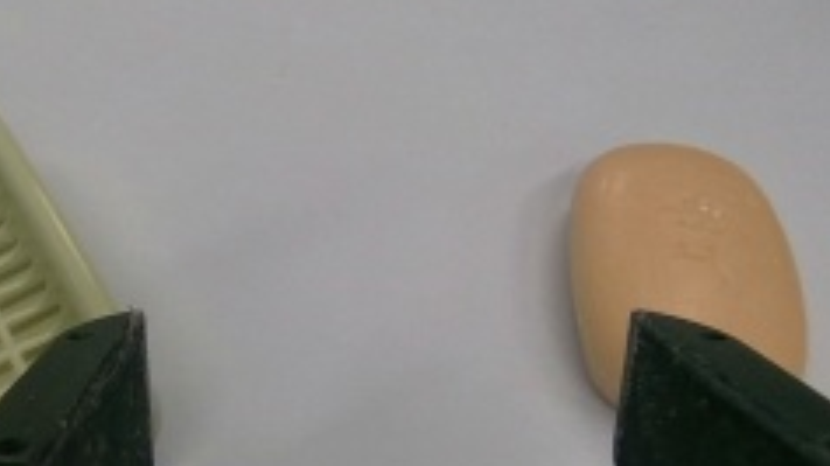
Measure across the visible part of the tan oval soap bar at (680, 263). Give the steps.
True size ~ 5.5 cm
Opposite edges: (574, 280), (785, 248)
Size in pixels = sqrt((785 - 574)**2 + (280 - 248)**2) = 213 px
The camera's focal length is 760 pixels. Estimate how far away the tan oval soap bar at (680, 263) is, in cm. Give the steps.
Depth = focal length * true size / size in pixels = 760 * 5.5 / 213 = 19.6 cm
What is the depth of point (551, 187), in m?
0.239
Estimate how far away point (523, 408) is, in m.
0.194
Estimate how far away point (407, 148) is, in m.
0.249
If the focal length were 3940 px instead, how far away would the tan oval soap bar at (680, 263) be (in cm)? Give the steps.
Depth = focal length * true size / size in pixels = 3940 * 5.5 / 213 = 101.7 cm
